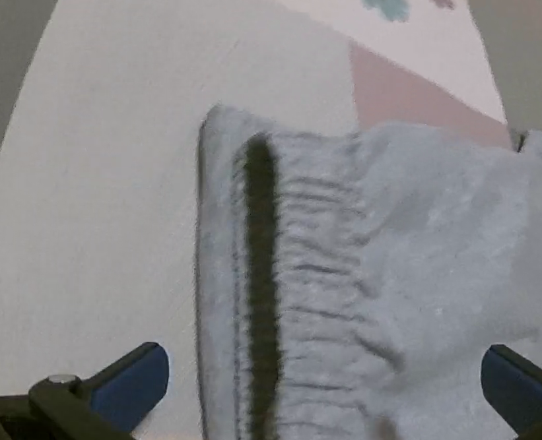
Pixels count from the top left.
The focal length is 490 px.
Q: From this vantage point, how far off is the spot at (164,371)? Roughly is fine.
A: roughly 14 cm
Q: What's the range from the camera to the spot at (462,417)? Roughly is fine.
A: roughly 21 cm
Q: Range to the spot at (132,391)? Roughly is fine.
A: roughly 12 cm
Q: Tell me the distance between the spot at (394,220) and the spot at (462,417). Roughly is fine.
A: roughly 10 cm
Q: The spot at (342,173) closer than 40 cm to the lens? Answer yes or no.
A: yes
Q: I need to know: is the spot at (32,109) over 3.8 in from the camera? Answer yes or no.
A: yes
